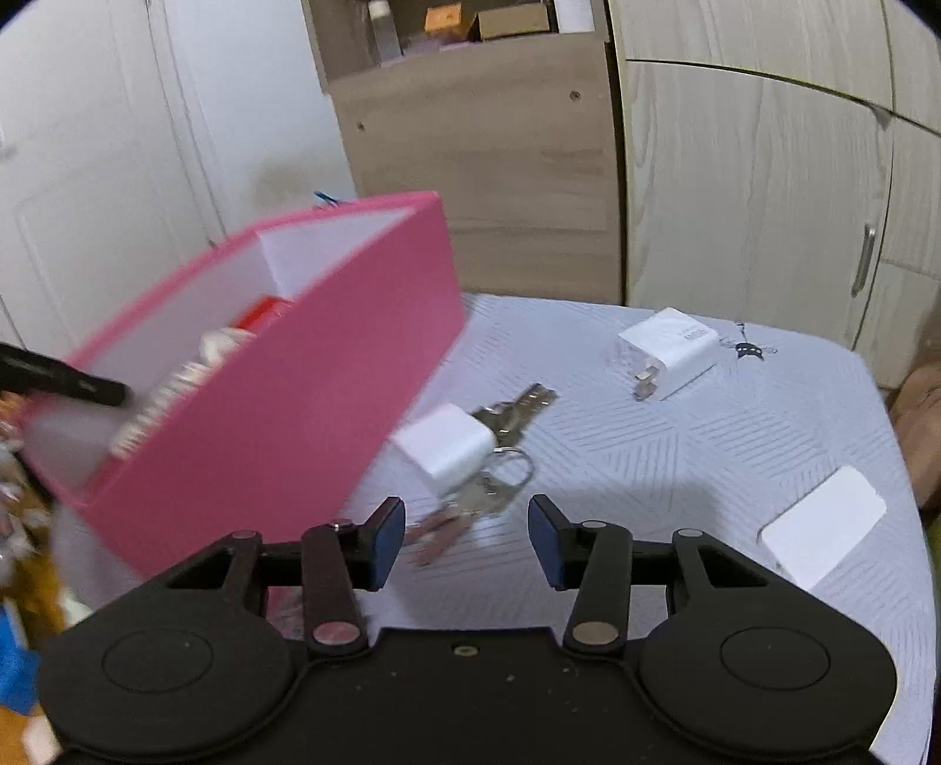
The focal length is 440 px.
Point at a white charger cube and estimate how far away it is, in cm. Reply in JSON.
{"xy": [446, 450], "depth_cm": 22.4}
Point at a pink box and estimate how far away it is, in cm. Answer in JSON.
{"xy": [282, 412], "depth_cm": 18.0}
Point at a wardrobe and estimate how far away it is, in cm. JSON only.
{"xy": [752, 195], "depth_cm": 43.2}
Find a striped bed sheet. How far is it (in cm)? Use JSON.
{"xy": [647, 446], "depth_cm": 22.7}
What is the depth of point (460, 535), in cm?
20.9
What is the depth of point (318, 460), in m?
0.21
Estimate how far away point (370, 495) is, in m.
0.24
